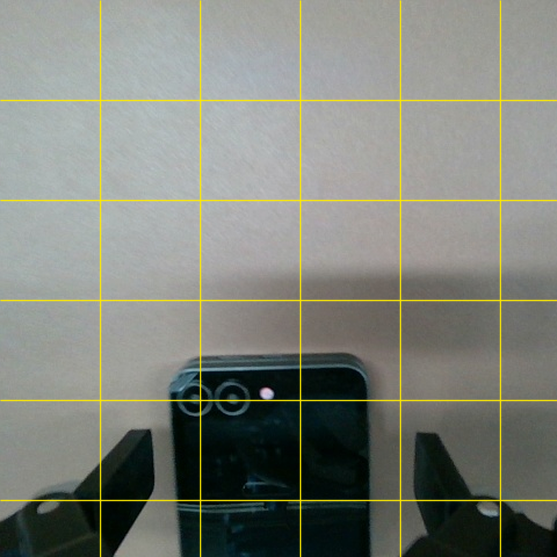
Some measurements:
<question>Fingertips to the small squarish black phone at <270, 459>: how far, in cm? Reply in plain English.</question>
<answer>The small squarish black phone at <270, 459> sits 0.8 cm from the gripper's fingertips.</answer>
